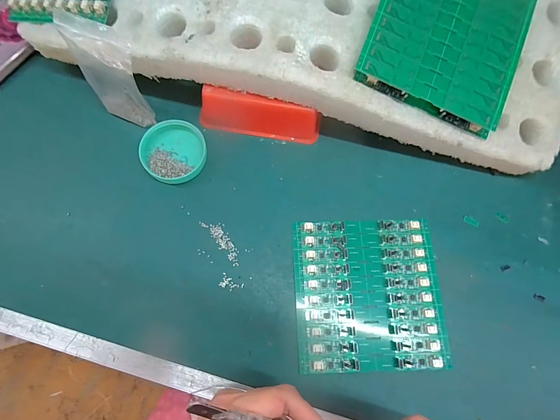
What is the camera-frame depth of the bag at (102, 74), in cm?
27.0
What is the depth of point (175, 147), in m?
0.288
